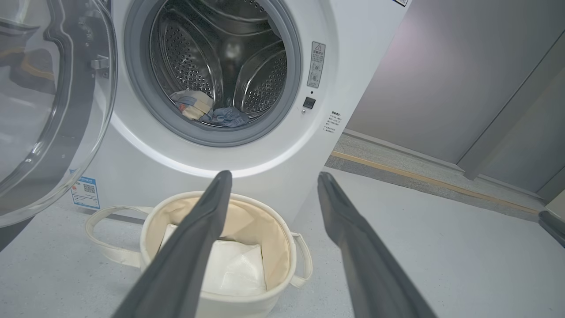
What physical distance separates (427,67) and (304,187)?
4.168 ft

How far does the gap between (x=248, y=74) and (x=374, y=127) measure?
1.133 metres

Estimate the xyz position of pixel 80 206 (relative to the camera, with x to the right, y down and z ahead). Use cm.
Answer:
(-55.0, 15.1, 56.7)

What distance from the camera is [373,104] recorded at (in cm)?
144.5

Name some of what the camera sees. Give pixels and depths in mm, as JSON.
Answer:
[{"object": "clothes", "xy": [193, 106], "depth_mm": 521}]

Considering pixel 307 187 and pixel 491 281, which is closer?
pixel 307 187

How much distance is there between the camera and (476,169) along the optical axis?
155.1cm

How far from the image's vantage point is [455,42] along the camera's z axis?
1.223 meters

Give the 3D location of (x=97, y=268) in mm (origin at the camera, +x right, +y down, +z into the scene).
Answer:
(-438, 277, 490)

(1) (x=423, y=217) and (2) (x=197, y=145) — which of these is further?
(1) (x=423, y=217)

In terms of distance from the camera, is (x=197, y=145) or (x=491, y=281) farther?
(x=491, y=281)

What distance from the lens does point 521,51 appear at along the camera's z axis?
1.236 m

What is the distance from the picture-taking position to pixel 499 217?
4.666ft

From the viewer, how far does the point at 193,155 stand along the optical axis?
1.685 feet

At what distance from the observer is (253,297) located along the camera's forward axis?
35.1 cm

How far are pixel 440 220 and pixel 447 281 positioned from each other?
16.77 inches

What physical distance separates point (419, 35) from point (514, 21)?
1.822 ft

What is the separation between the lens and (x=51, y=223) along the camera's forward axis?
0.536 m
